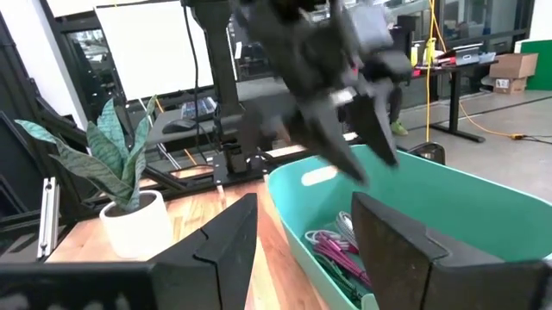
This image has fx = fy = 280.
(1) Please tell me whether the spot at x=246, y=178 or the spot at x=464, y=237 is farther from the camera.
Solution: spot at x=246, y=178
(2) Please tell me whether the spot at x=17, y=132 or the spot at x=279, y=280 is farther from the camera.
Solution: spot at x=17, y=132
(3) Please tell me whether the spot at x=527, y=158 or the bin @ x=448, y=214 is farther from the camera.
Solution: spot at x=527, y=158
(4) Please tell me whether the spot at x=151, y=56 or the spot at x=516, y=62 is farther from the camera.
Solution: spot at x=516, y=62
